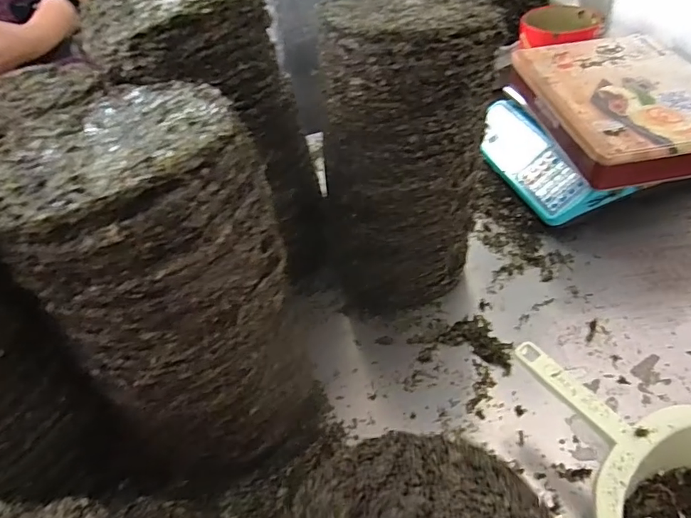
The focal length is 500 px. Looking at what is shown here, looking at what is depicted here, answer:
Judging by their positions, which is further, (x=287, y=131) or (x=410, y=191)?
(x=287, y=131)

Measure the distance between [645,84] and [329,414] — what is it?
2.431 ft

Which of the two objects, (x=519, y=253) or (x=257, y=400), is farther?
(x=519, y=253)

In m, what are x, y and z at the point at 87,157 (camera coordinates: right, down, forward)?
(-0.190, -0.076, 0.391)

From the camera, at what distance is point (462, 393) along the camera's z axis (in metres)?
0.605

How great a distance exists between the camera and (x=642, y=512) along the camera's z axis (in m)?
0.461

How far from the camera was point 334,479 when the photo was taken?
389 mm

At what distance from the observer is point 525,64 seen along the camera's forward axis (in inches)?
34.89

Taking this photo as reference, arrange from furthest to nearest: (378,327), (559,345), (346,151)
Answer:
1. (378,327)
2. (559,345)
3. (346,151)

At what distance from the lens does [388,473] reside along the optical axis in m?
0.386

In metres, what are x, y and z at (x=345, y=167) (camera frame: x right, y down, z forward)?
(0.002, -0.106, 0.578)

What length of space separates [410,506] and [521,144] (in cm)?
73.6

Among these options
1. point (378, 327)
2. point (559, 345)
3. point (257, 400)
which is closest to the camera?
point (257, 400)

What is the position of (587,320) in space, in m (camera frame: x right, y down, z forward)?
(0.335, 0.085, 0.660)

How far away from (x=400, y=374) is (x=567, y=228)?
1.276 ft

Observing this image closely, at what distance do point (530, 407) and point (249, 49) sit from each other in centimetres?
53.8

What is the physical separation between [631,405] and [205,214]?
0.519 meters

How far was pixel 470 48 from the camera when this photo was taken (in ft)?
1.568

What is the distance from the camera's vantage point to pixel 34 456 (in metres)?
0.489

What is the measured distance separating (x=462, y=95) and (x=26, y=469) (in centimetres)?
54.4

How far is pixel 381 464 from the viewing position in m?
0.393

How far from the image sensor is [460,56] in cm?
47.9
